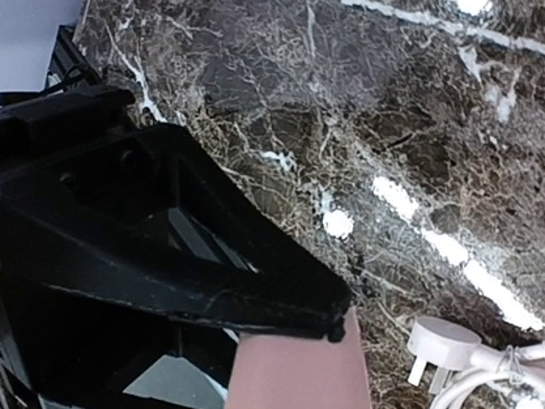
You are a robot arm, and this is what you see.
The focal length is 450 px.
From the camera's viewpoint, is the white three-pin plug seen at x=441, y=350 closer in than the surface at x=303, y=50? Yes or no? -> Yes.
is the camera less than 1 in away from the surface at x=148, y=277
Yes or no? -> No.
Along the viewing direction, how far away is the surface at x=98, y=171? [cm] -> 10.9 cm.
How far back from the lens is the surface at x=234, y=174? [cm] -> 33.0 cm.
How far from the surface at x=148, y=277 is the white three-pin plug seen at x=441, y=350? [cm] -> 16.1 cm.
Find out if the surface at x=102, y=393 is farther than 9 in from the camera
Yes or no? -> No.
